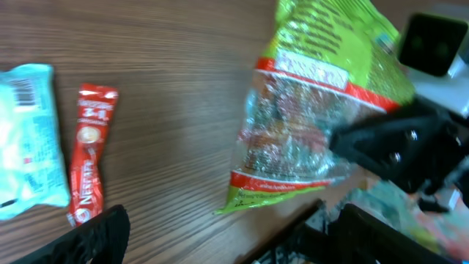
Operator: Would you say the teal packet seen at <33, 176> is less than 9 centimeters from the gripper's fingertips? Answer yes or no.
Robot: No
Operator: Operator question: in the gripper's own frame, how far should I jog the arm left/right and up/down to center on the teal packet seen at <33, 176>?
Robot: 17.4 centimeters to the left / 5.2 centimeters down
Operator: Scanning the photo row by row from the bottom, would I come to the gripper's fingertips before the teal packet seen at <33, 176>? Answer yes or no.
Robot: Yes
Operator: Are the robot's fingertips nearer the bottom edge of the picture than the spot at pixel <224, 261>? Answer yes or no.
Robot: No
